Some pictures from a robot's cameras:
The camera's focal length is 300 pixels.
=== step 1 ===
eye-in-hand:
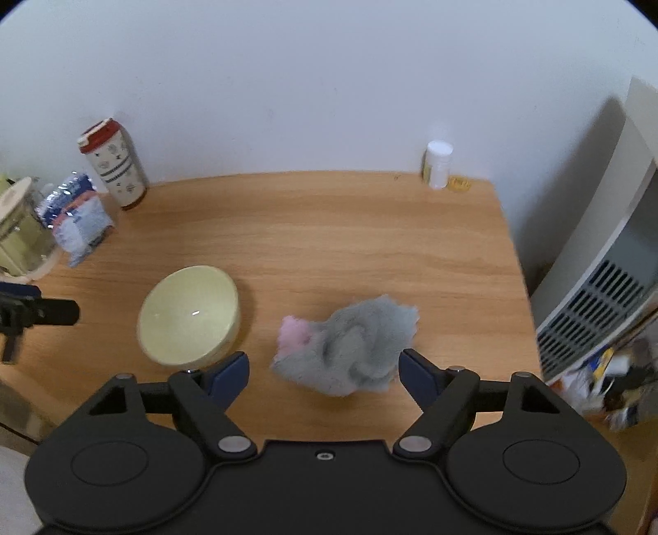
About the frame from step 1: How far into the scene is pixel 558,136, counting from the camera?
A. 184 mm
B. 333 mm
B.
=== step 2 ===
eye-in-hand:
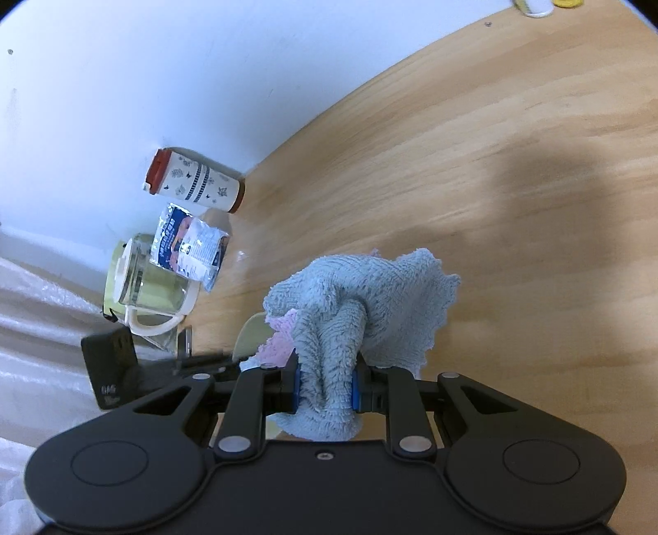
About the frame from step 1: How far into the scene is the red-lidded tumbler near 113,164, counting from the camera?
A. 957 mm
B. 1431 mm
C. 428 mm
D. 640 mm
C.
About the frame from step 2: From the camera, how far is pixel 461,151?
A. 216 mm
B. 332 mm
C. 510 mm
A.
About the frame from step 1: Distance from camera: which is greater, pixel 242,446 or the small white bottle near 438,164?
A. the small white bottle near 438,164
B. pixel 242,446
A.
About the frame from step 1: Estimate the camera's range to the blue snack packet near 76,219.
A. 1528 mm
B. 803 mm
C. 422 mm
C.
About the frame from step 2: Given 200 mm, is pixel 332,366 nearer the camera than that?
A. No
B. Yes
B.
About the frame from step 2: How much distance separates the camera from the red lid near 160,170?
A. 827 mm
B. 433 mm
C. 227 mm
B.
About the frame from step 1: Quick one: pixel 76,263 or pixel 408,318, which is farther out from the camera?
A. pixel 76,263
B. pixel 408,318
A.
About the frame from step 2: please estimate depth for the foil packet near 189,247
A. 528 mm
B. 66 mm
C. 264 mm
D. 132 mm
A.
